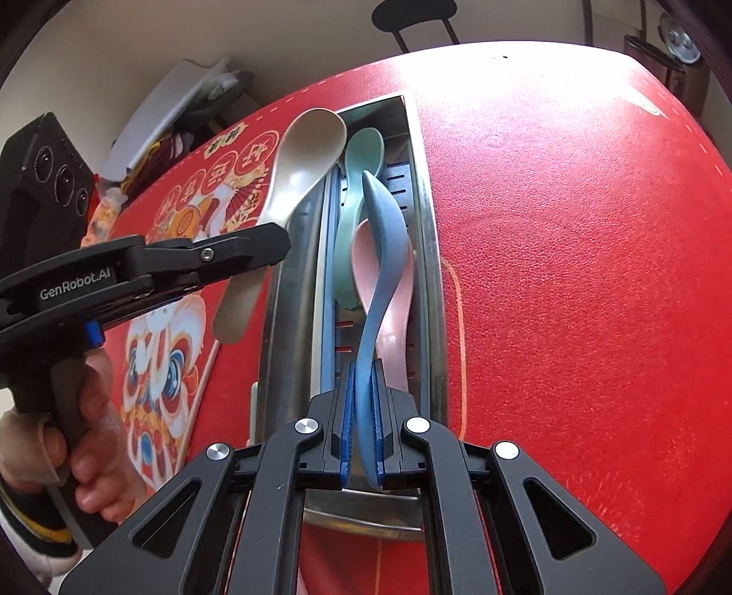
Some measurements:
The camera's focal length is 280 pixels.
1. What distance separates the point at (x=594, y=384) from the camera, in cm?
10.7
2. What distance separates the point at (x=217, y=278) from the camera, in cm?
10.7
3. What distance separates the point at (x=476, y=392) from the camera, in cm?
13.4
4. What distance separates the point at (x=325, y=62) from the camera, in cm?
76.9
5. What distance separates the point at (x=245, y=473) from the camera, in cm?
6.3
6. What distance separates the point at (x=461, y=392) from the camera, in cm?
13.7
